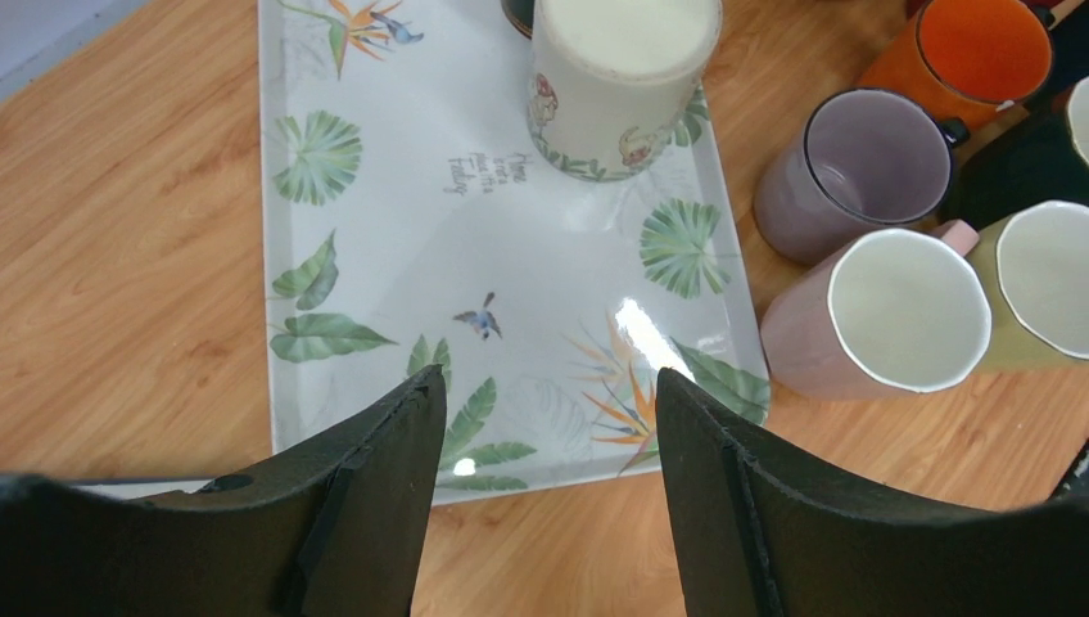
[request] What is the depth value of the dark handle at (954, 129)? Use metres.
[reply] 0.339 m
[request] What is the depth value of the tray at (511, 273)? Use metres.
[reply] 0.372 m
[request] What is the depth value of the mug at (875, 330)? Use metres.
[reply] 0.319 m
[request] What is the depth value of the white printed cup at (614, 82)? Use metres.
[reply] 0.288 m
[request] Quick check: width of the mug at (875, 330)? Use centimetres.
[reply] 8.0 cm
